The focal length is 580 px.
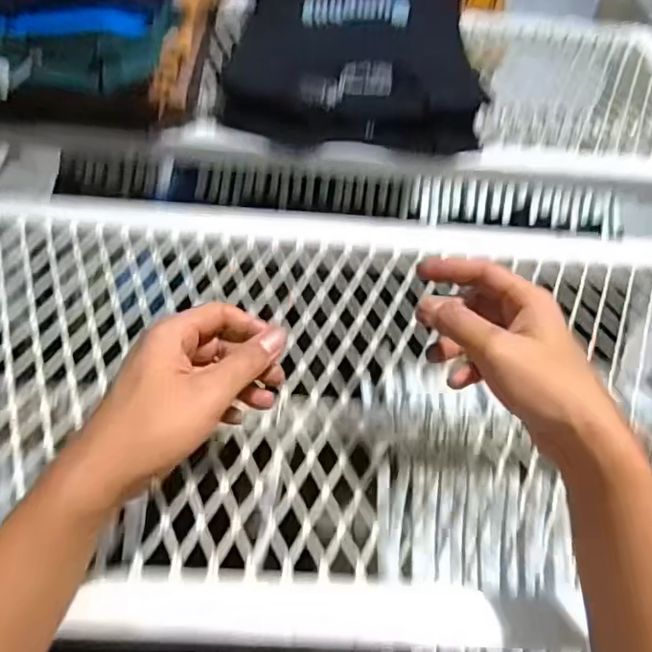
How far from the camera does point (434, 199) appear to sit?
0.906 m

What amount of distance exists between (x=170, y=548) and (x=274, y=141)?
0.473m

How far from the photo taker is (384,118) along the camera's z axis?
2.204ft

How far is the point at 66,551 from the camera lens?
292 mm

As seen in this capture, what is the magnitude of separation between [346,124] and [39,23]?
1.097 ft

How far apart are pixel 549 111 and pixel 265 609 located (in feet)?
2.348

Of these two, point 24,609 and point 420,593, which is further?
point 420,593

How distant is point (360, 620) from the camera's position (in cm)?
38.3

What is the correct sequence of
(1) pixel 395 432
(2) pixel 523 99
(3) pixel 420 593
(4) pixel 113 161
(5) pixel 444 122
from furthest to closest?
(4) pixel 113 161 → (2) pixel 523 99 → (5) pixel 444 122 → (1) pixel 395 432 → (3) pixel 420 593

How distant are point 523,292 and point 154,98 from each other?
0.476 m

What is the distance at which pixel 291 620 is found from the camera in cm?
37.7

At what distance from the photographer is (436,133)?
655 mm

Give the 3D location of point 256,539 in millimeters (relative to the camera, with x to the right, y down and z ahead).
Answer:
(-49, 152, 413)

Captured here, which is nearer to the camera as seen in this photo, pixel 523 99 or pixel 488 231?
pixel 523 99

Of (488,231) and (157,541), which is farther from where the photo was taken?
(488,231)

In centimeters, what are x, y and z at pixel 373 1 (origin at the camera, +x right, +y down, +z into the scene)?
(6.4, -43.2, 77.0)

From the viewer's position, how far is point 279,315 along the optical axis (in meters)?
0.545

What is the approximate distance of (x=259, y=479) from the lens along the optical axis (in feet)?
1.442

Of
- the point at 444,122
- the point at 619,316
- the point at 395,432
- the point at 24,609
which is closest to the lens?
the point at 24,609

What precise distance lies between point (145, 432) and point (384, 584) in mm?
206

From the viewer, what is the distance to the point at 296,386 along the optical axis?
49.2 centimetres

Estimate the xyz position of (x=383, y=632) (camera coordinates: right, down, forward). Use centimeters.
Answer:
(3.8, 20.3, 38.0)

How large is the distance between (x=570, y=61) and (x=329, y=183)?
40.8 cm
